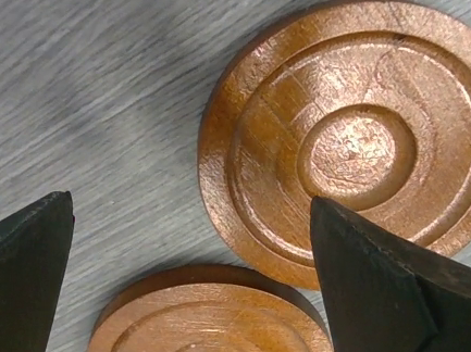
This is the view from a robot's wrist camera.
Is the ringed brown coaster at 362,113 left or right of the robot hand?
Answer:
right
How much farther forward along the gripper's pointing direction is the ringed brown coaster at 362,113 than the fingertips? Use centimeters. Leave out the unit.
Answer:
2.8
